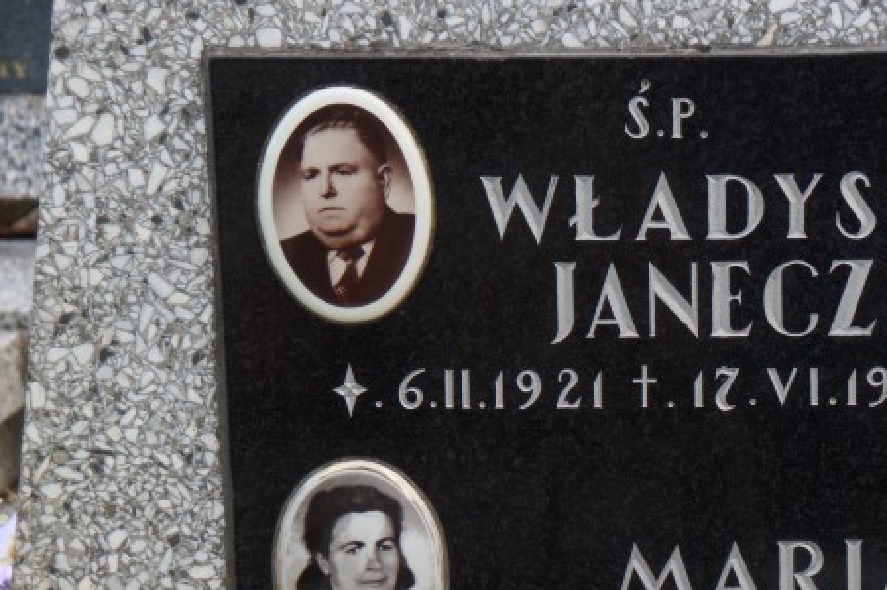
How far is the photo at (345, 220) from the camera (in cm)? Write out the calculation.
Edges: (346, 85), (345, 324)
Physical size ≈ 12.1 cm
Apparent size = √((346 − 345)² + (324 − 85)²) = 239 px
Focal length ≈ 5130 px
Distance from the camera = focal length × physical size / apparent size = 5130 × 12.1 / 239 = 259.7 cm
